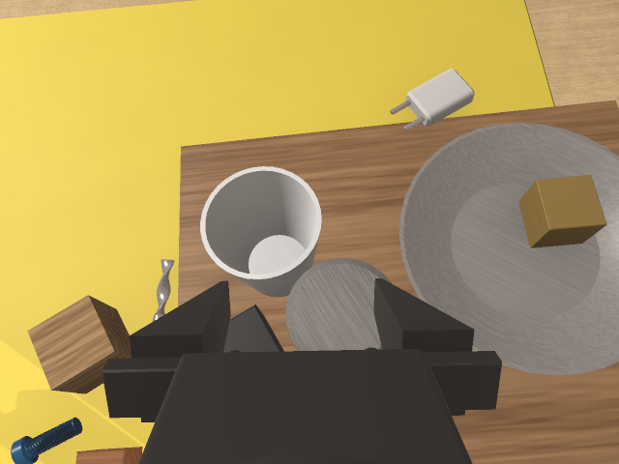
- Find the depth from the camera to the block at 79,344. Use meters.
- 0.317 m
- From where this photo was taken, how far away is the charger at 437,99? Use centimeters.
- 39.7 cm
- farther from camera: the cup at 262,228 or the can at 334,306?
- the cup
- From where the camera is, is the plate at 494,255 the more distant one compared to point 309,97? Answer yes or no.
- no
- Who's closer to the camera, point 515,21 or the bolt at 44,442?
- the bolt at 44,442
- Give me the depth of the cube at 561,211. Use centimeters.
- 32.7 cm
